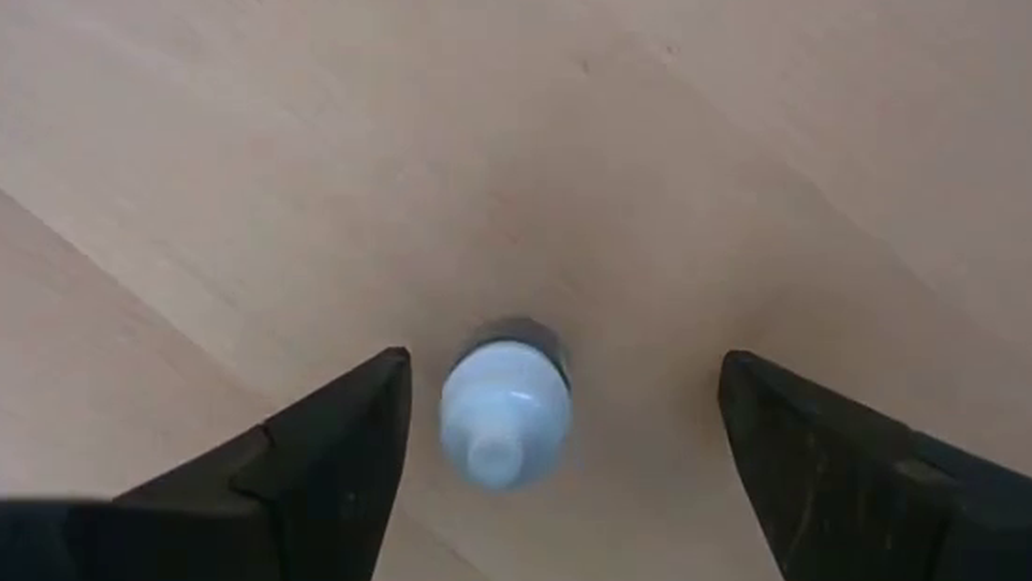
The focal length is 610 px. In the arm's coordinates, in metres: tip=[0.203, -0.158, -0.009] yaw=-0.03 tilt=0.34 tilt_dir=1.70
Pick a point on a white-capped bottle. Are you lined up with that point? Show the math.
White-capped bottle: pixel (506, 390)
Going straight down, the gripper lands at: (574, 385)
Error right in the picture ≈ -0.010 m
Error up in the picture ≈ 0.004 m
Picture right, in the arm's axes = (cos(yaw), sin(yaw)) = (cos(-0.03), sin(-0.03)) = (1.000, -0.030)
Picture up, in the arm's axes = (-sin(yaw), cos(yaw)) = (0.030, 1.000)
Move = error right × picture right + error up × picture up = -0.010 × (1.000, -0.030) + 0.004 × (0.030, 1.000) = (-0.010, 0.004) m
New position = tip + move = (0.203, -0.158) + (-0.010, 0.004) = (0.193, -0.154) m
Length of the move = √((-0.010)² + 0.004²) = 0.011 m
Lined up (within 0.02 m)? 0.011 < 0.02, so yes
